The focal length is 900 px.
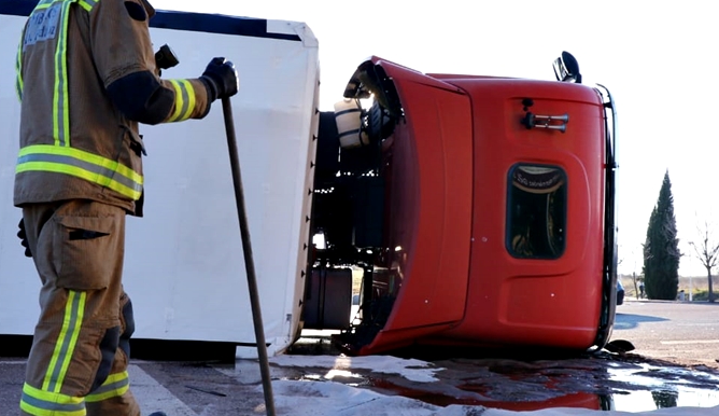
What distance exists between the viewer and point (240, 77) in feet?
22.7

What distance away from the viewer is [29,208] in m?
2.88

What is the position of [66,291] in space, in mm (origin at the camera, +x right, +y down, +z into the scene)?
(-931, 264, 2770)

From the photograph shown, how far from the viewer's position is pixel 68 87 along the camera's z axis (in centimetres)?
286

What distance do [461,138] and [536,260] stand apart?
3.73 ft

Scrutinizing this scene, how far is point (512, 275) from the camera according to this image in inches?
284

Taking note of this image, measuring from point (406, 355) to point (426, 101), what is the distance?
2197 millimetres

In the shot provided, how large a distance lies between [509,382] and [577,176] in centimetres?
197

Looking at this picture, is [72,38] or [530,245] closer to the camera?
[72,38]

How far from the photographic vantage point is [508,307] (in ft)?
23.7

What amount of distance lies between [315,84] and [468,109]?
4.12 feet

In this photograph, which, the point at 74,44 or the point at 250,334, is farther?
the point at 250,334

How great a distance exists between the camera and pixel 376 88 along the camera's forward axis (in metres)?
7.39

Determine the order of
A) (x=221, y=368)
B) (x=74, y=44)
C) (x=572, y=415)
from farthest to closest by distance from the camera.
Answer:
(x=221, y=368) > (x=572, y=415) > (x=74, y=44)

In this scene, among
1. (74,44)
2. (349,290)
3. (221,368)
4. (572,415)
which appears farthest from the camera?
(349,290)

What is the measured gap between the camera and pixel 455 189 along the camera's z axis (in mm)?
7145

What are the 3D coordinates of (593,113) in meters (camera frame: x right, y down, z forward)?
(1.91, -0.77, 7.60)

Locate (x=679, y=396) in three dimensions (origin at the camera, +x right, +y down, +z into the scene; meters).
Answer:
(2.06, 1.22, 5.98)

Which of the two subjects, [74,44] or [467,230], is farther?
[467,230]

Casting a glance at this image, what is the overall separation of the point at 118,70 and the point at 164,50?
475 mm

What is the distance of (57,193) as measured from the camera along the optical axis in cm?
276

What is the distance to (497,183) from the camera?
7.29 m

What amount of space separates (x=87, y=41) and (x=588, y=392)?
428 cm
